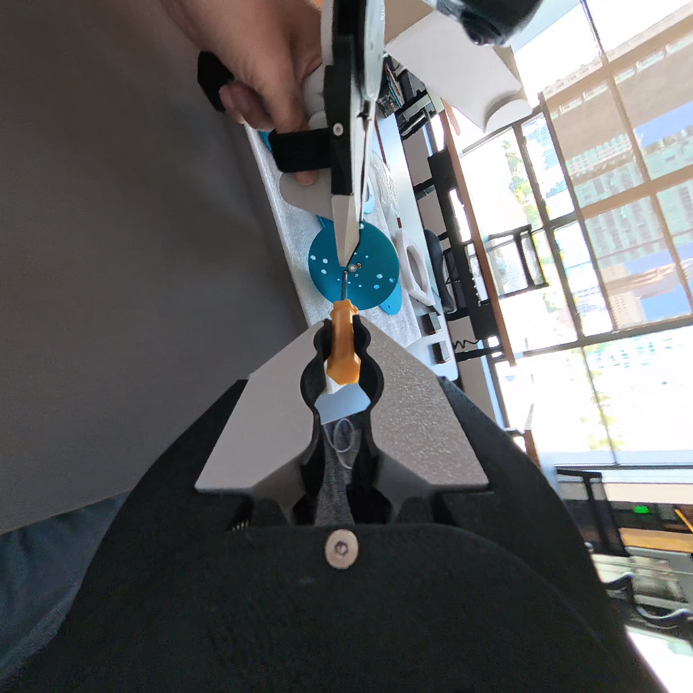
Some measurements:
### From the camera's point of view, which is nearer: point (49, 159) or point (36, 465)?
Point (36, 465).

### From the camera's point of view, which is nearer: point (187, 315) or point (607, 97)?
Point (187, 315).

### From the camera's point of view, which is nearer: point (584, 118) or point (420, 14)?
Point (420, 14).

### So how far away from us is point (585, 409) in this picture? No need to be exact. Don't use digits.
Two hundred eighty-eight centimetres.

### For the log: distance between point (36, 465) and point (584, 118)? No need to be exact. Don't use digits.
Four hundred thirty centimetres.

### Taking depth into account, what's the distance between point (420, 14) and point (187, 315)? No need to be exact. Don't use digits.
Forty-five centimetres.

